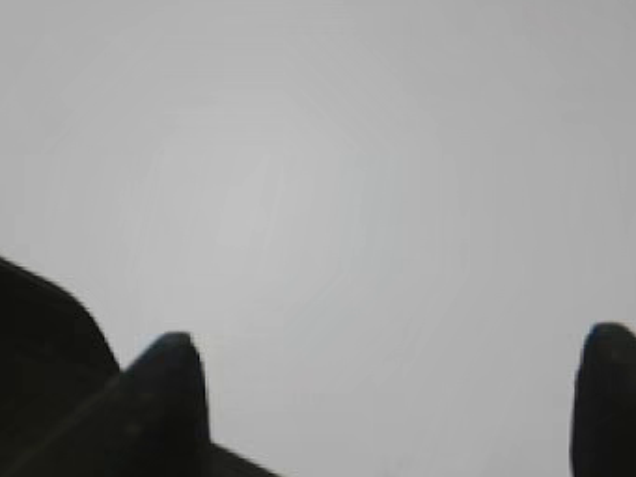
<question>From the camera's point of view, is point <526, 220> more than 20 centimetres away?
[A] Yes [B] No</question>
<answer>[A]</answer>
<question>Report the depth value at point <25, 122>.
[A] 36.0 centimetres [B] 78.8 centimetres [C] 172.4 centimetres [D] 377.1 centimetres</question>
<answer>[A]</answer>
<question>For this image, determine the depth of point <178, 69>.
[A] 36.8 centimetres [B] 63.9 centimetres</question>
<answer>[A]</answer>
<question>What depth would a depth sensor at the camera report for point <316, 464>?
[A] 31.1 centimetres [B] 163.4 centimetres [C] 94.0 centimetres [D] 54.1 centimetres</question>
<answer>[A]</answer>
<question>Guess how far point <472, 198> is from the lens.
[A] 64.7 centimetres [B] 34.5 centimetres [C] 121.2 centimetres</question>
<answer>[B]</answer>
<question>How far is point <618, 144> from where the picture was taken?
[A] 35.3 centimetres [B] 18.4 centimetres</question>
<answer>[A]</answer>
